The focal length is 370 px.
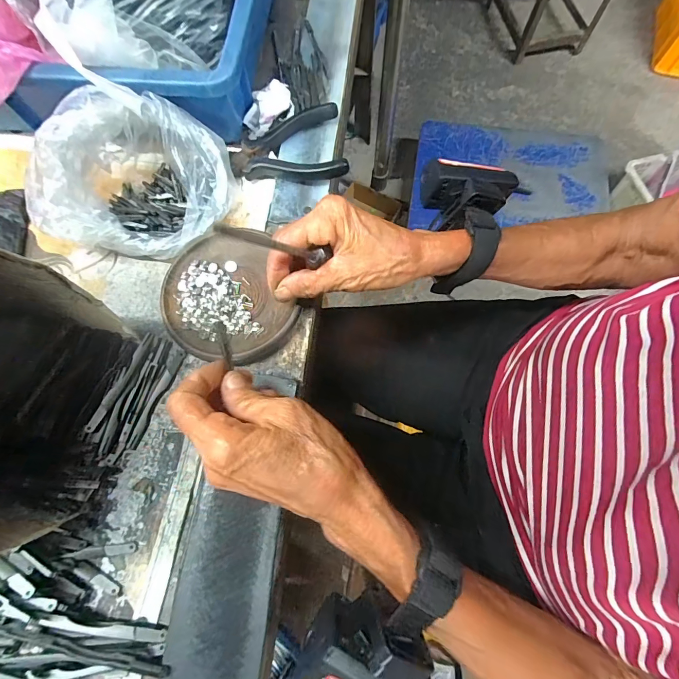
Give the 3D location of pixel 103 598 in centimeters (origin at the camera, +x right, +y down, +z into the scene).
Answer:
(-15.5, 17.0, 24.2)

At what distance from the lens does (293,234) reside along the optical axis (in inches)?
9.35

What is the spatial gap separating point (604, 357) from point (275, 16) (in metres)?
0.482

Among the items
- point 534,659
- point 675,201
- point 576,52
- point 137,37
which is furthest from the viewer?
point 576,52

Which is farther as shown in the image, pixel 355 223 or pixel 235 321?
pixel 235 321

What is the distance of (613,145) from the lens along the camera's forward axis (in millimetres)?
1117

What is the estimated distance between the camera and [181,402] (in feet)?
0.620

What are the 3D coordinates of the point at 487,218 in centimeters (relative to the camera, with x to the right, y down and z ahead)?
(10.9, -8.9, 27.0)

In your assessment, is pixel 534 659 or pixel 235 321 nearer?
pixel 534 659

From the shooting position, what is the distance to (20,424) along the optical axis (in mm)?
250

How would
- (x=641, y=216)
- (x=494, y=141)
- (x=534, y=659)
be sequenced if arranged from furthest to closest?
1. (x=494, y=141)
2. (x=641, y=216)
3. (x=534, y=659)

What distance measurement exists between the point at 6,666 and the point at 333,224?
31.7cm

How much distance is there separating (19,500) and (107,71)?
0.319m

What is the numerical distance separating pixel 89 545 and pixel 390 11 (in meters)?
0.869

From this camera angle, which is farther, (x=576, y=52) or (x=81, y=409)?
(x=576, y=52)

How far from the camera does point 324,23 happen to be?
39.8 cm

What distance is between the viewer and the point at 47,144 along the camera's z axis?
26.2 cm

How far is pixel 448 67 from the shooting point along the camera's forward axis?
130.7 centimetres

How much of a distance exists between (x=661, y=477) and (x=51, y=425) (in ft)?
1.228

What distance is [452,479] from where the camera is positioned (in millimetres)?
368

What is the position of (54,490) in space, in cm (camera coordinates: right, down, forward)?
(-18.8, 10.0, 24.3)

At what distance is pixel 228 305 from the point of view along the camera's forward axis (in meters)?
0.299

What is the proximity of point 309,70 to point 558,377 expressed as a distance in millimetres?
377
